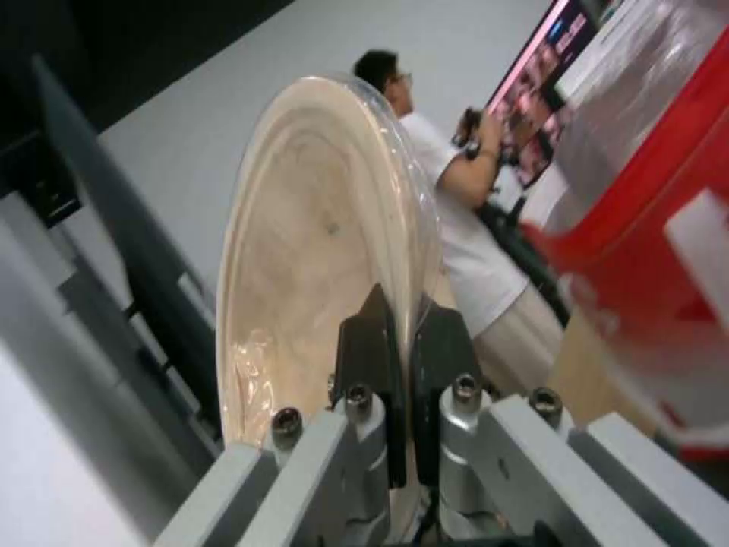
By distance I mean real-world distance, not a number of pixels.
The spot at 111,30 and the spot at 335,213 are 371.1 cm apart.
The photo places the spot at 194,153 at a depth of 293.4 cm.
Between the spot at 121,146 and the spot at 126,494, the one closer to the camera is the spot at 126,494.
